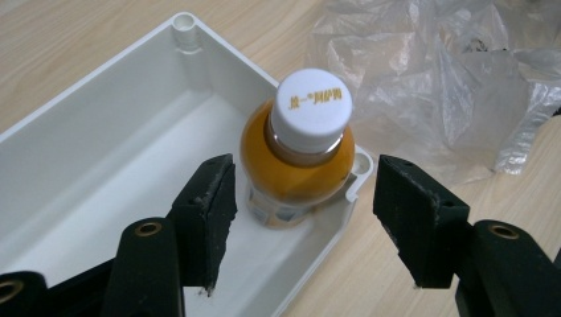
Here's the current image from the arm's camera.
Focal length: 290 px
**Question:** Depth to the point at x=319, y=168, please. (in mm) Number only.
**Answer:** 128

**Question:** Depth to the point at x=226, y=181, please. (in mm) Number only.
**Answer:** 89

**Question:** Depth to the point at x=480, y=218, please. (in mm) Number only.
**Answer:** 272

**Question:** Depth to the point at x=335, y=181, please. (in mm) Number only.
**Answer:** 136

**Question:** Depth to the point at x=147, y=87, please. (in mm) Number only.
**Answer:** 247

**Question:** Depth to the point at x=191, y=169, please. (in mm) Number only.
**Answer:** 267

